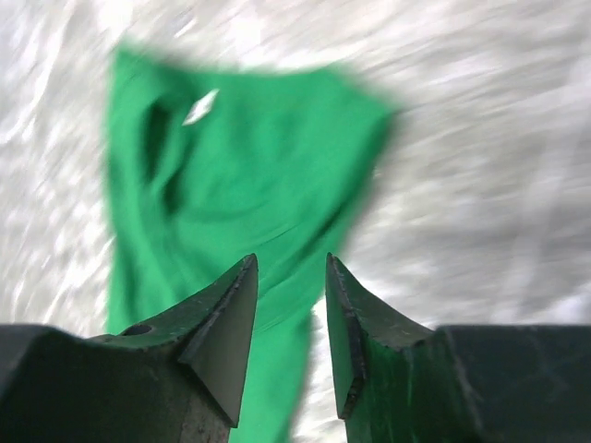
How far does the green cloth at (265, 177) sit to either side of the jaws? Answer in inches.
left: 0.8 inches
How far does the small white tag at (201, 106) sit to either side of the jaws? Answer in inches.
left: 2.5 inches
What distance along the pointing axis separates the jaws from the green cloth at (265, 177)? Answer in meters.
0.091 meters
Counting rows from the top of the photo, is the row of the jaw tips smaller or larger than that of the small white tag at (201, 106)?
larger
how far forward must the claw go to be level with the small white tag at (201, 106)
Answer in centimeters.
13.3 centimeters
